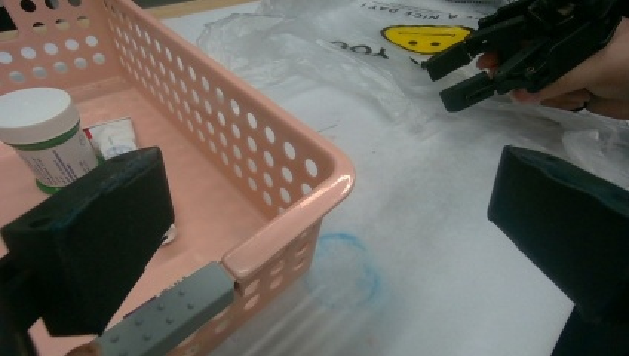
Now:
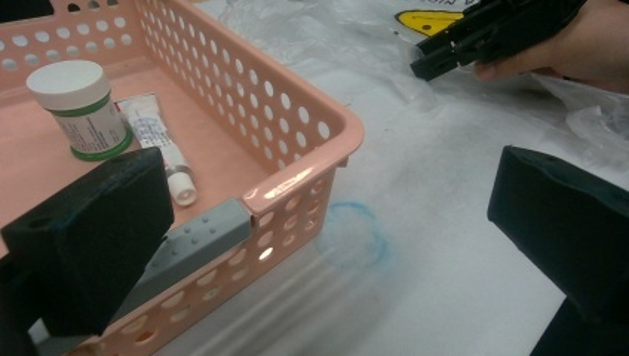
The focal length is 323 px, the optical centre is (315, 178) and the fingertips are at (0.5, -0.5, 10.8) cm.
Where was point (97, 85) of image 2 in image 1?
[63, 115]
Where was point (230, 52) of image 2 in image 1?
[210, 80]
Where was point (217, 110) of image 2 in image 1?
[197, 136]
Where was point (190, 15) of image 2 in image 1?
[166, 39]
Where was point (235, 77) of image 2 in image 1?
[215, 106]
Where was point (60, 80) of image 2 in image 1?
[21, 112]
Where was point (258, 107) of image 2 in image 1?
[241, 138]
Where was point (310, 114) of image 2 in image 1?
[297, 151]
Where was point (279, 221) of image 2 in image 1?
[266, 270]
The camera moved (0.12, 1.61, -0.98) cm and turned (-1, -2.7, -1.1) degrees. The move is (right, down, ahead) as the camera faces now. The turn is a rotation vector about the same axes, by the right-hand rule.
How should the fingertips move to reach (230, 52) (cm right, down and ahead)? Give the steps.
Match in image 1: (210, 80)
Lens distortion: small
Corrected for the turn = (210, 80) rotated by (1, 2.7, 1.1) degrees = (228, 73)
Parallax in y = 73 - 52 = 21 px
Pixels from centre = 73 - 178 = -105 px
Depth = (focal length × move down - pixels from centre × move ahead) / parallax = (323 × 1.61 - (-105) × (-0.98)) / 21 = (520.03 - 102.9) / 21 = 417.13 / 21 = 19.9 cm
Right of the camera = (x - centre x) × depth / focal length = (230 - 315) × 19.9 / 323 = -5.2 cm
Down from the camera = (y - centre y) × depth / focal length = (52 - 178) × 19.9 / 323 = -7.8 cm
From the fingertips = (right, down, depth) - fingertips = (-5.2, -7.8, 19.9) - (0.5, -0.5, 10.8) = (-5.7, -7.3, 9.1) cm
Between the fingers? no
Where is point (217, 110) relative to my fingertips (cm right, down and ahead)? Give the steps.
Match in image 1: (197, 136)
Lens distortion: small
Corrected for the turn = (197, 136) rotated by (1, 2.7, 1.1) degrees = (215, 129)
Parallax in y = 129 - 110 = 19 px
Pixels from centre = 129 - 178 = -49 px
Depth = (focal length × move down - pixels from centre × move ahead) / parallax = (323 × 1.61 - (-49) × (-0.98)) / 19 = (520.03 - 48.02) / 19 = 472.01 / 19 = 24.8 cm
Right of the camera = (x - centre x) × depth / focal length = (217 - 315) × 24.8 / 323 = -7.5 cm
Down from the camera = (y - centre y) × depth / focal length = (110 - 178) × 24.8 / 323 = -5.2 cm
From the fingertips = (right, down, depth) - fingertips = (-7.5, -5.2, 24.8) - (0.5, -0.5, 10.8) = (-8.0, -4.7, 14.0) cm
Between the fingers? no
